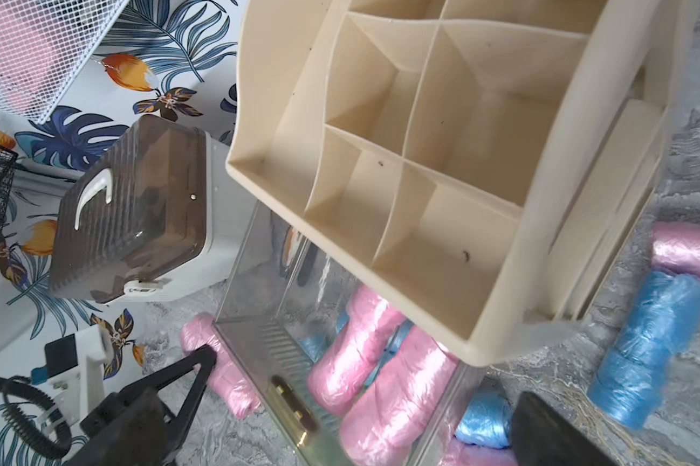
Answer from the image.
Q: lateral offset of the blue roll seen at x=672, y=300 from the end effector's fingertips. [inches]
Estimate: 9.3 in right.
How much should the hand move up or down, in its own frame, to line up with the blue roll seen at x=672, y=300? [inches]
The gripper should go 3.3 in down.
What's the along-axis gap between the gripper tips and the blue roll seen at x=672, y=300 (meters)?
Something like 0.145 m.
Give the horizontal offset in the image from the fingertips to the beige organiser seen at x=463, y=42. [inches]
My estimate is 1.8 in right.
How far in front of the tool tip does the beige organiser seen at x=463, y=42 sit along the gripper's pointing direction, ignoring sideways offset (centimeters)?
Something like 9.0 cm.
